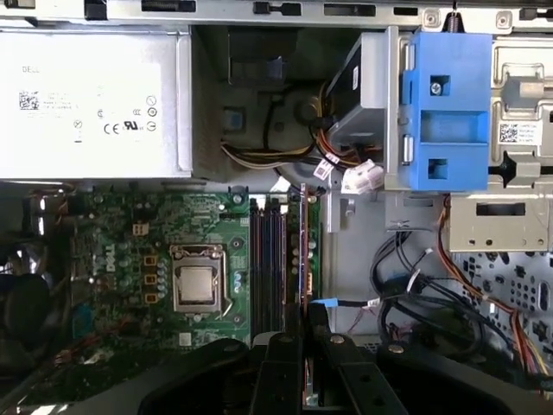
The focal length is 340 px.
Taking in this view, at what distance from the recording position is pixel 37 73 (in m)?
0.18

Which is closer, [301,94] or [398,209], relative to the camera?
[398,209]

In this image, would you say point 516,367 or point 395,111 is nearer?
point 395,111

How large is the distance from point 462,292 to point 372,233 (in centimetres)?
11.1

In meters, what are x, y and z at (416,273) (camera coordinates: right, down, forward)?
(0.127, 0.057, 0.309)

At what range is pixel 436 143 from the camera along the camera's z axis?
0.578ft

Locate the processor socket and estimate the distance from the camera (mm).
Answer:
(197, 287), 328 mm

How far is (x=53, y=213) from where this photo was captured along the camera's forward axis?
0.29 m

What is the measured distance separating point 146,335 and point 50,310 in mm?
101

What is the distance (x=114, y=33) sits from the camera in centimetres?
17.8

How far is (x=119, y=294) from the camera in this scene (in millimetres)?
330

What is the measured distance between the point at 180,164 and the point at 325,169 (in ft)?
0.51

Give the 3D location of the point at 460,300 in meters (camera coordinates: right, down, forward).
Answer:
(0.168, 0.082, 0.312)

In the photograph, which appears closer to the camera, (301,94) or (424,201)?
(424,201)

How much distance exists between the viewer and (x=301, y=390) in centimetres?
8.4

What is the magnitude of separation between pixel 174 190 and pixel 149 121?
0.504 feet

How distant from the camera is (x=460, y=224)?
190 mm

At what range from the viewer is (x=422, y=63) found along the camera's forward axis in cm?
17.5
